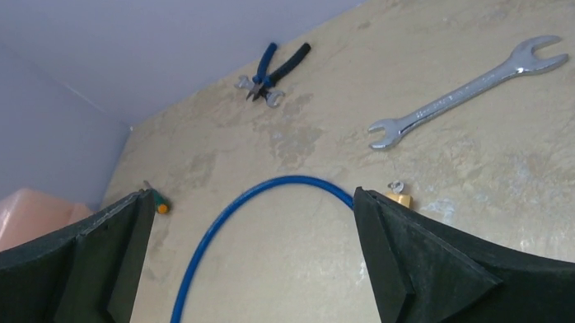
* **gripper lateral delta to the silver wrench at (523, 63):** Right by 28.9 centimeters.
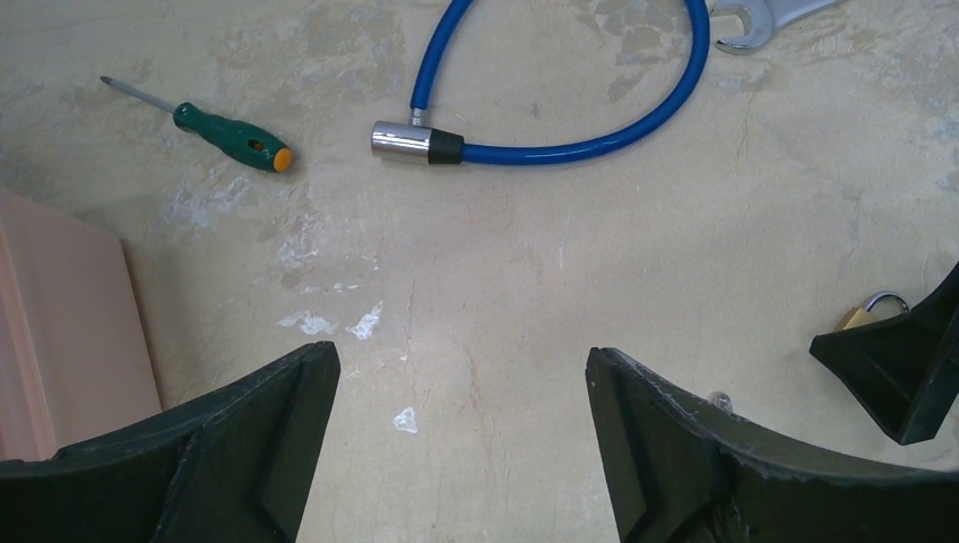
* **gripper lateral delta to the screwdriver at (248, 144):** Left by 15.1 centimeters.
